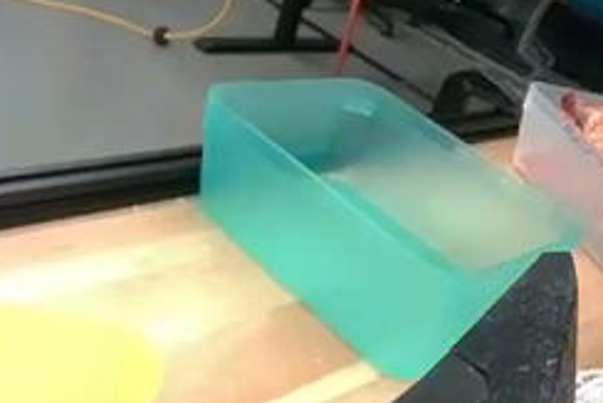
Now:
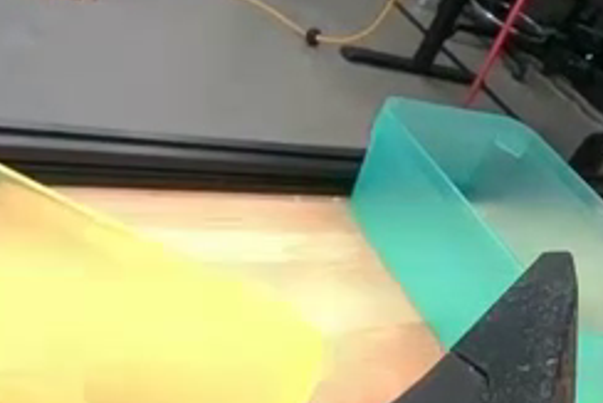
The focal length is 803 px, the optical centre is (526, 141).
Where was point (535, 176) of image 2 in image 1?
[390, 131]
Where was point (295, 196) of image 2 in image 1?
[134, 207]
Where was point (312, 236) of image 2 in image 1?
[161, 243]
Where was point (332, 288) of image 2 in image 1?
[192, 292]
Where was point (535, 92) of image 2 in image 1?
[406, 45]
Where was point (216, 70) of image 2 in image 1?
[61, 92]
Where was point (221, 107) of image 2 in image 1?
[76, 130]
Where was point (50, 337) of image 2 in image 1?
out of view
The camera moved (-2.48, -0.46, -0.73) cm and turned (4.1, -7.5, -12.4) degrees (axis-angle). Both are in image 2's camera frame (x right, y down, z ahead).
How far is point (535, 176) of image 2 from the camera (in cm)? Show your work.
Match in image 1: (390, 131)
Lens distortion: small
Corrected for the turn = (390, 131) rotated by (-4.1, 7.5, 12.4) degrees = (495, 171)
Shift in x = 495 − 535 = -40 px
Pixels from centre = 495 − 526 = -31 px
Depth = (focal length × move right − pixels from centre × move ahead) / shift = (803 × (-2.48) − (-31) × (-0.73)) / (-40) = (-1991.44 − 22.63) / (-40) = -2014.07 / (-40) = 50.4 cm
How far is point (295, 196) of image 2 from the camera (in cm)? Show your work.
Match in image 1: (134, 207)
Lens distortion: small
Corrected for the turn = (134, 207) rotated by (-4.1, 7.5, 12.4) degrees = (244, 189)
Shift in x = 244 − 295 = -51 px
Pixels from centre = 244 − 526 = -282 px
Depth = (focal length × move right − pixels from centre × move ahead) / shift = (803 × (-2.48) − (-282) × (-0.73)) / (-51) = (-1991.44 − 205.86) / (-51) = -2197.3 / (-51) = 43.1 cm
